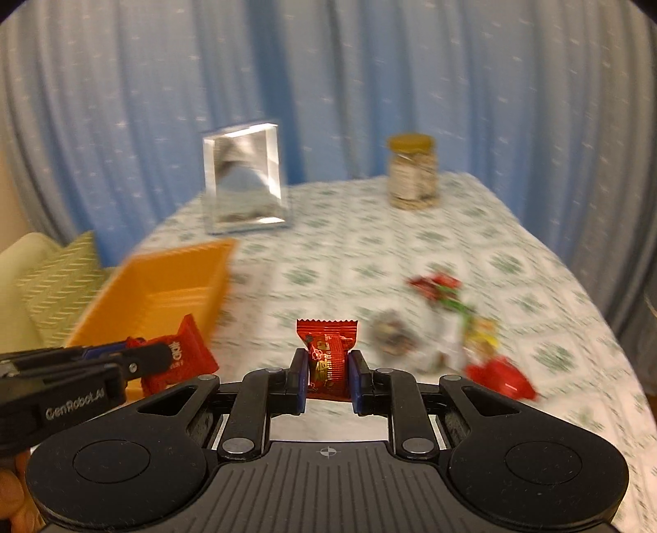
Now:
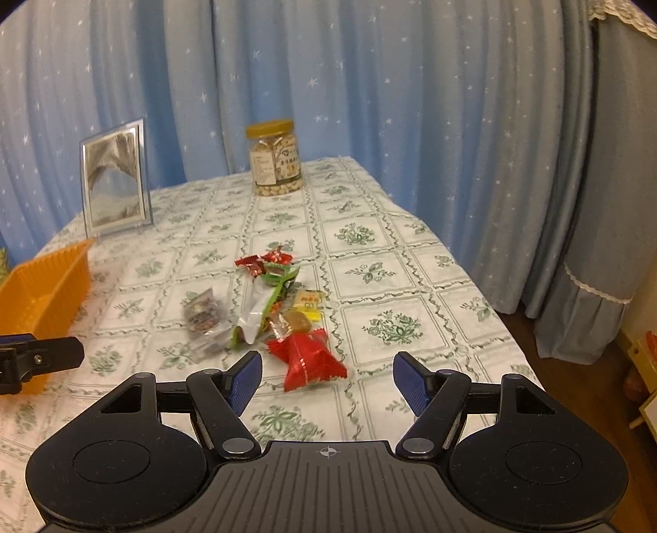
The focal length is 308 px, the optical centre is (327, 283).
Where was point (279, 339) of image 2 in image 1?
[479, 366]
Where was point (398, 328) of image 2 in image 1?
[559, 358]
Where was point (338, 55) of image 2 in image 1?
[461, 71]
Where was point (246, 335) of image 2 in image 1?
[450, 361]
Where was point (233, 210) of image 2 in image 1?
[376, 222]
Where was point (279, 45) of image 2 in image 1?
[400, 53]
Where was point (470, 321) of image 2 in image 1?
[605, 354]
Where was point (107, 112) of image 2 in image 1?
[218, 103]
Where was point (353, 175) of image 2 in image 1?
[482, 196]
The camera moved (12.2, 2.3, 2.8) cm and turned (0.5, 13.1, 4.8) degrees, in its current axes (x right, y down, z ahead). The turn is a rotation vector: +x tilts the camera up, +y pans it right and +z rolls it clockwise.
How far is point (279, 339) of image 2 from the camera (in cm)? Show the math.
Same point in image 1: (479, 366)
Lens distortion: too large to triangulate
Depth: about 25.1 cm
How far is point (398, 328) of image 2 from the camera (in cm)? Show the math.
Same point in image 1: (559, 358)
Lens distortion: too large to triangulate
Depth: about 27.3 cm
